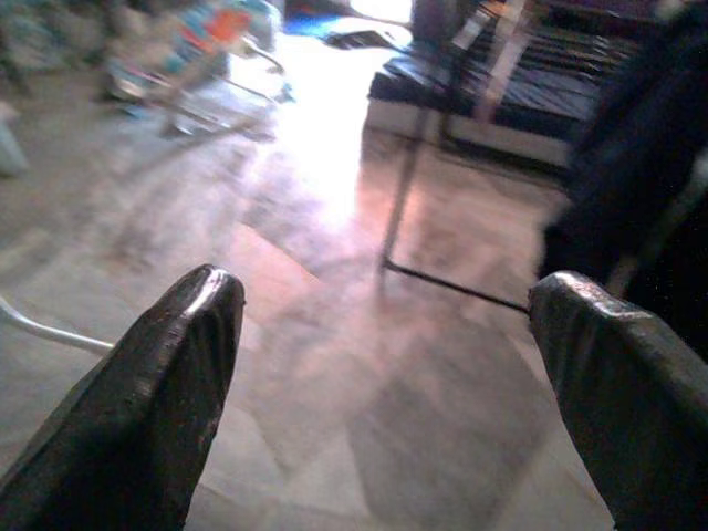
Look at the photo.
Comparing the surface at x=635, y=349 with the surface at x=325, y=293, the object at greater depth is the surface at x=325, y=293.
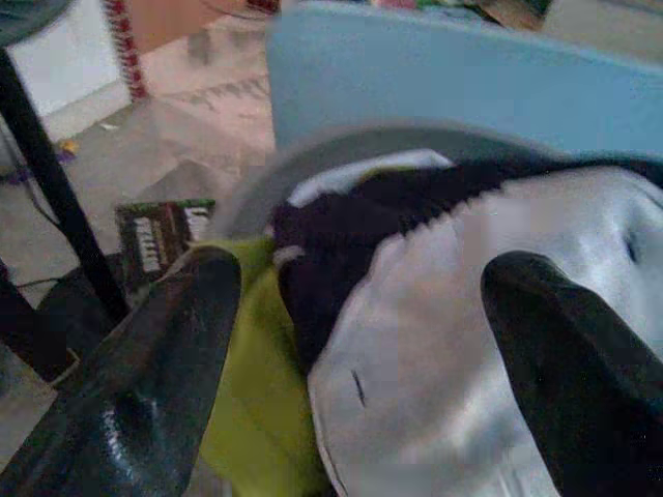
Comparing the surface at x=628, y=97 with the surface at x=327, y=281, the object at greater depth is the surface at x=628, y=97.
